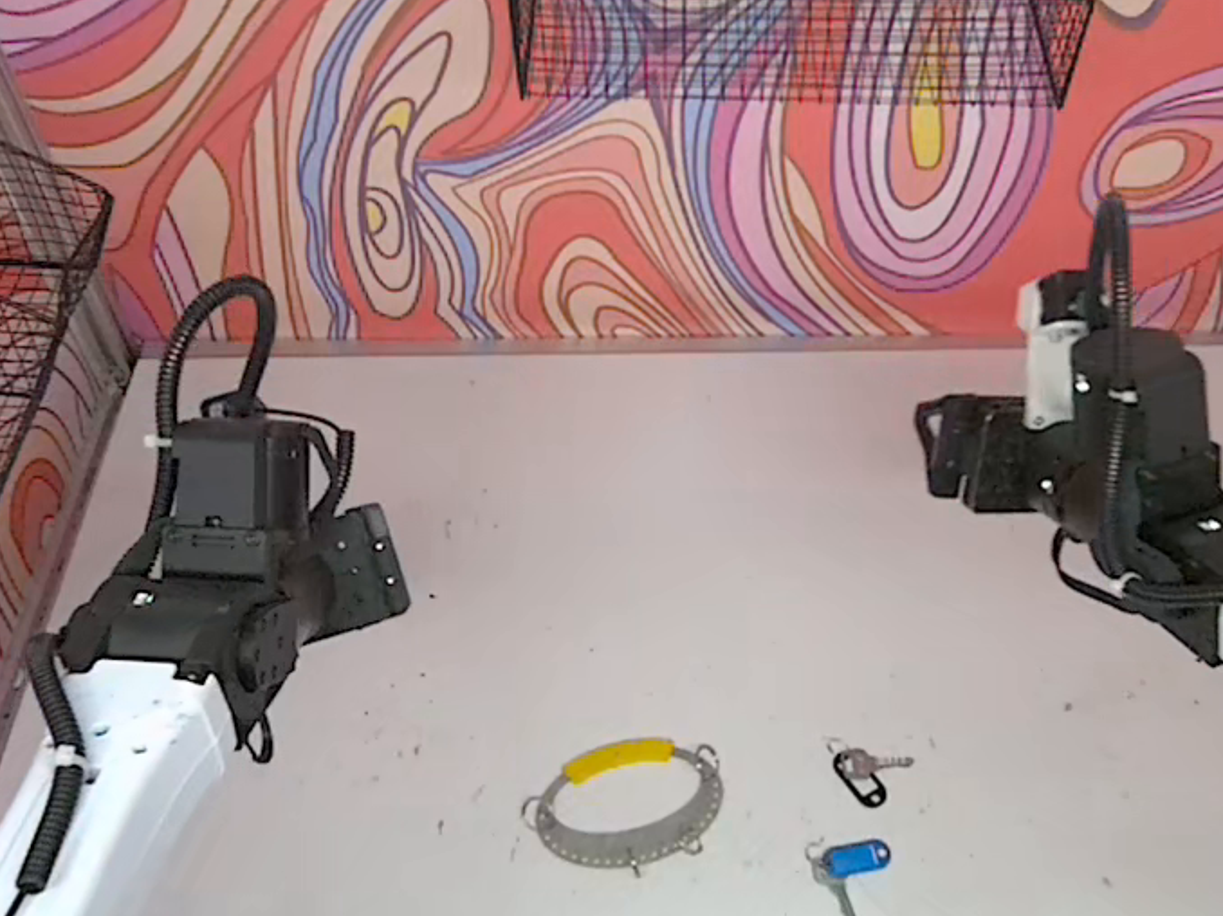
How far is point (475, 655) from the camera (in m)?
1.381
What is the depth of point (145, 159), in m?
1.120
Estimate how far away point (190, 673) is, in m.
0.540
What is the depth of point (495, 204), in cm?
116.8
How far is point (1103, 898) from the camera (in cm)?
91.2
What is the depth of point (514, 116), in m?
1.104
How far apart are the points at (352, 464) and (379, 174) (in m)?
0.501
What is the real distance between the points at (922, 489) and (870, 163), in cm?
42.5
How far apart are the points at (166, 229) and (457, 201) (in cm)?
26.0
